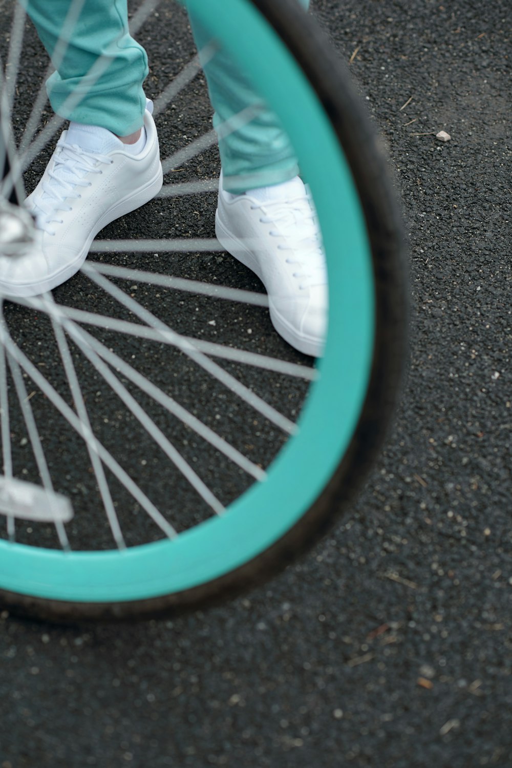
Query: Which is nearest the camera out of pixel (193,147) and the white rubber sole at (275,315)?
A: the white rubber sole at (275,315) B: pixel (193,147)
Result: A
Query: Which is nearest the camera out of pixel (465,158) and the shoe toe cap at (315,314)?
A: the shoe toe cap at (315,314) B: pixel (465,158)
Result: A
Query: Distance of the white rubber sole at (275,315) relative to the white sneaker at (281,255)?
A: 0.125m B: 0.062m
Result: B
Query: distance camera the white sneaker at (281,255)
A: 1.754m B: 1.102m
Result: B
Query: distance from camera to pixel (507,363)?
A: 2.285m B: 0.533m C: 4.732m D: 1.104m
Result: D
